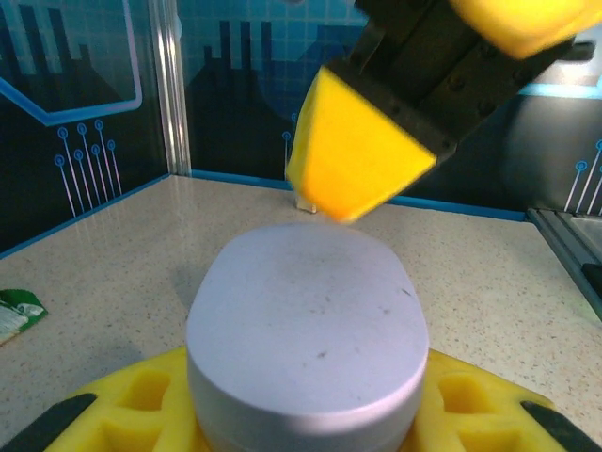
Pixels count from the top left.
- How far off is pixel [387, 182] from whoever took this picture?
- 12.6 centimetres
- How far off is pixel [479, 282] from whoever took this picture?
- 44.5 centimetres
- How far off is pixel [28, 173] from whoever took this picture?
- 52.1 centimetres
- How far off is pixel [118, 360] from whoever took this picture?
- 31.9 centimetres
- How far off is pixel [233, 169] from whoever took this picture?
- 82.4 centimetres
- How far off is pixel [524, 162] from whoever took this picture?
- 64.4 centimetres
